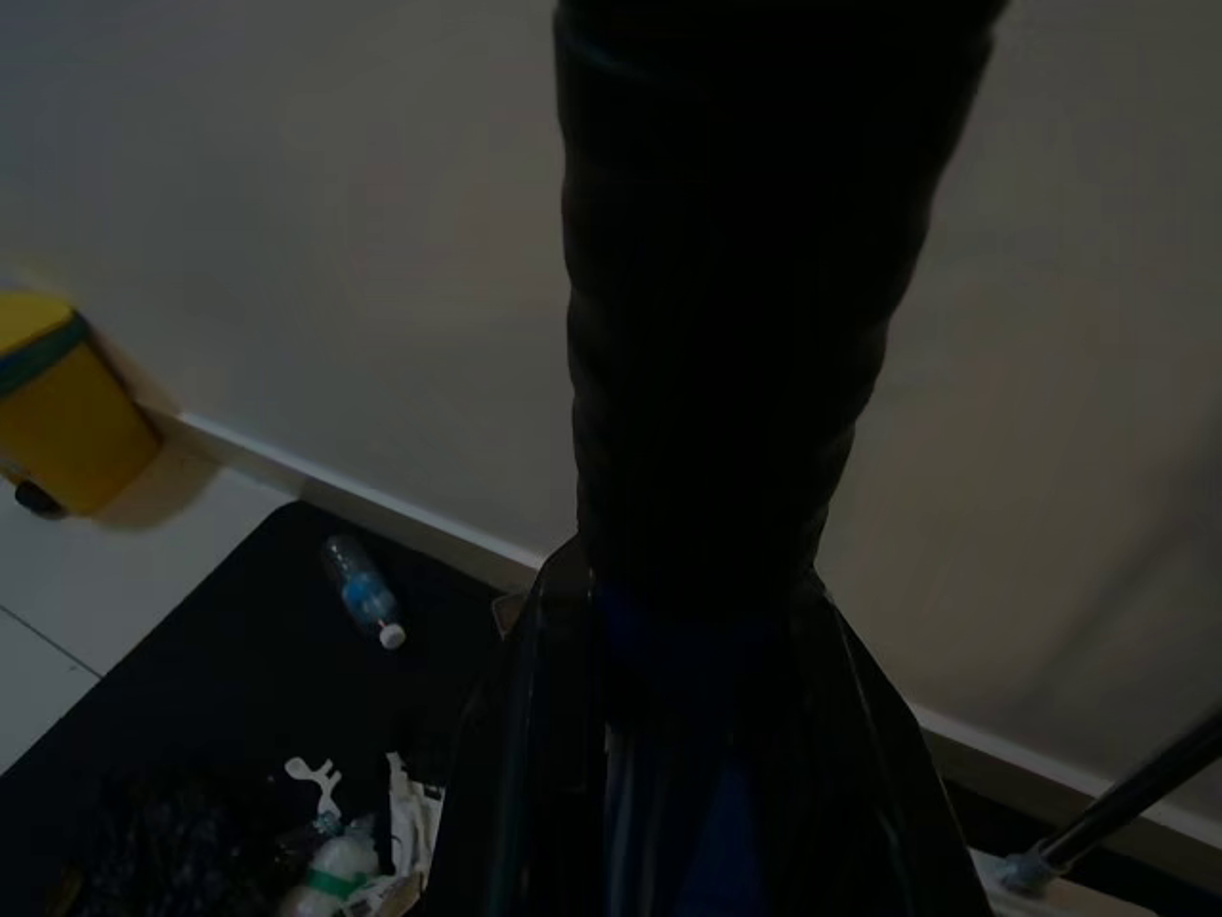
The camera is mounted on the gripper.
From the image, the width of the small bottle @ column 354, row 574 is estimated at fifty-five millimetres.
